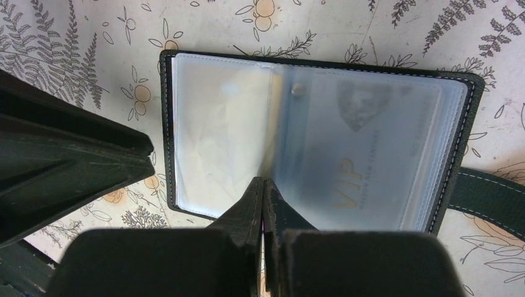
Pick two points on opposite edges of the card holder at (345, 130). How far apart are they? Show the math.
Actual size ≈ 16.2 cm
Edges: (164, 132), (461, 156)
Apparent size = sqrt((461 - 164)^2 + (156 - 132)^2) = 298 px
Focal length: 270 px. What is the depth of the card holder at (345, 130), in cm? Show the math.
Depth = focal length * actual size / apparent size = 270 * 16.2 / 298 = 14.7 cm
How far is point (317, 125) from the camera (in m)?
0.137
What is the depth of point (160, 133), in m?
0.175
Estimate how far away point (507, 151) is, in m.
0.117
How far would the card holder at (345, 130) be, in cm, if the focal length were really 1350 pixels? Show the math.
Depth = focal length * actual size / apparent size = 1350 * 16.2 / 298 = 73.4 cm
